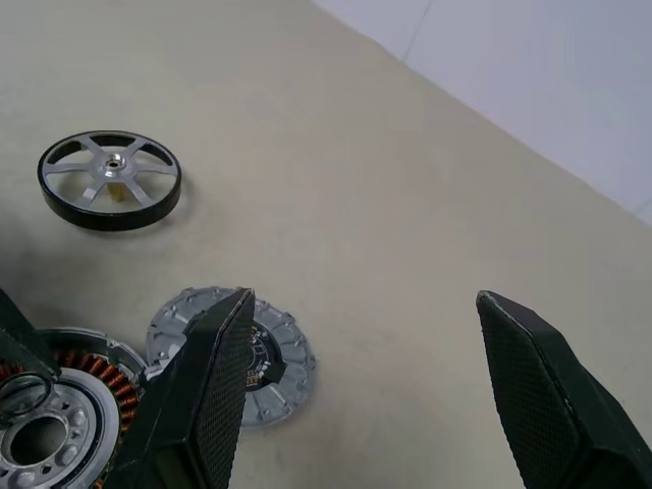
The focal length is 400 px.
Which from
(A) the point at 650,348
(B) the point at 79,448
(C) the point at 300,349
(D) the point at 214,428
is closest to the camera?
(D) the point at 214,428

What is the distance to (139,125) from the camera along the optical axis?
32.3 centimetres

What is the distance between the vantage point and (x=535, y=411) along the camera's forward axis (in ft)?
0.243

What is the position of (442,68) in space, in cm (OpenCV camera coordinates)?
(17.6, -25.3, 57.6)

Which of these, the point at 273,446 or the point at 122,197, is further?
the point at 122,197

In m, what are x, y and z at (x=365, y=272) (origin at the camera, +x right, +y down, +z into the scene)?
(0.032, 0.020, 0.287)

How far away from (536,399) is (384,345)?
17.7 cm

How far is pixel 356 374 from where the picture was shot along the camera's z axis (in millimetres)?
230

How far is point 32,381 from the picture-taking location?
159 millimetres

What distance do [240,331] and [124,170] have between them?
20.1 centimetres

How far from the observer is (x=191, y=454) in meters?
0.061

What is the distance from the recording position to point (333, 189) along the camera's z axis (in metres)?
0.341

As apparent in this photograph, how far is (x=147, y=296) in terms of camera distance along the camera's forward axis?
0.226 meters

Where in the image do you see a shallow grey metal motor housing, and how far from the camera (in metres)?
(62, 418), 0.155 metres

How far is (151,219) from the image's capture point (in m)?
0.249

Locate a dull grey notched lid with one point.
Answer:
(271, 357)

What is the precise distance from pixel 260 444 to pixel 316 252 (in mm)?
133

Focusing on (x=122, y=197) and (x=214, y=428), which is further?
(x=122, y=197)

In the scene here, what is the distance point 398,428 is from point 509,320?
150mm
